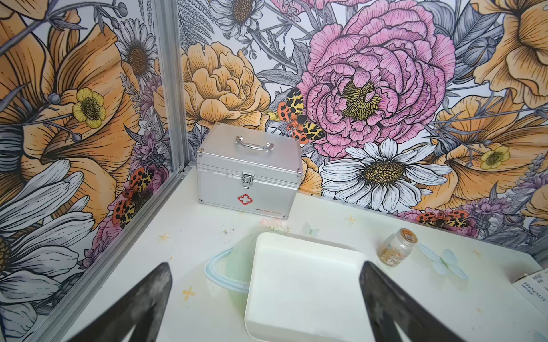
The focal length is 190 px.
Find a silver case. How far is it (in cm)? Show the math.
Position in the image: (229, 163)
Opposite edges: (196, 160), (300, 181)
Size in pixels = √((300 − 196)² + (181 − 160)²) = 106 px
Actual size ≈ 24.8 cm
Depth = focal length × actual size ÷ size in pixels = 190 × 24.8 ÷ 106 = 44.5 cm
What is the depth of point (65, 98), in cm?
29.1
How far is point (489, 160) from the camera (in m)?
0.50
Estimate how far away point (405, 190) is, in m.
0.59
